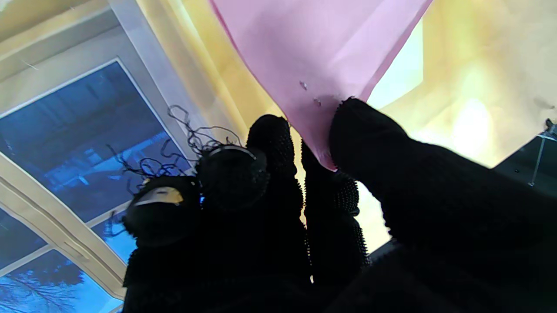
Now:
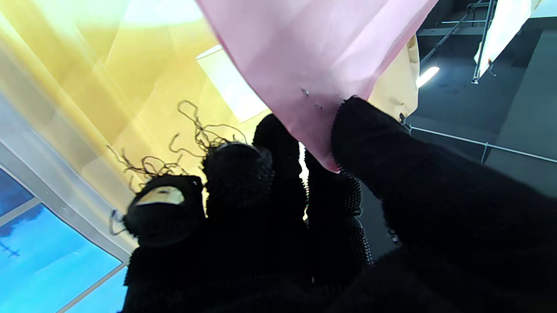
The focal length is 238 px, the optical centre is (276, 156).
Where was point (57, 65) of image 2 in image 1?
[220, 60]
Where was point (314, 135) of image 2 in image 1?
moved
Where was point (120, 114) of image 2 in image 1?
[259, 104]
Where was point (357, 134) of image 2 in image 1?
on the gripper
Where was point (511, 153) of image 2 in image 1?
out of view
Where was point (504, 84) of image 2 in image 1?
out of view
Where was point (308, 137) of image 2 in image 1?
moved
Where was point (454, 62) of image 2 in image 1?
out of view
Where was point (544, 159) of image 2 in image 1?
out of view
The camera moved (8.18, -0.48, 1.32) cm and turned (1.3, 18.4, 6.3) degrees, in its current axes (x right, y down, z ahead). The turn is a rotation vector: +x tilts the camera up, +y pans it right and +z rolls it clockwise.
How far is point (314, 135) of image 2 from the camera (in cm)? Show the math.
In image 1: it moved, so can't triangulate
Estimated depth ≈ 10.2 cm
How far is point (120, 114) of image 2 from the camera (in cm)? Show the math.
In image 1: (259, 104)
Lens distortion: small
Without the rotation = (259, 104) rotated by (-1.3, -18.4, -6.3) degrees = (172, 112)
Disparity in x = 172 − 120 = 52 px
Pixels from centre = 172 − 276 = -104 px
Depth = (focal length × move right − pixels from centre × move ahead) ÷ disparity = (238 × 8.18 − (-104) × 1.32) ÷ 52 = (1946.84 − (-137.28)) ÷ 52 = 2084.12 ÷ 52 = 40.1 cm
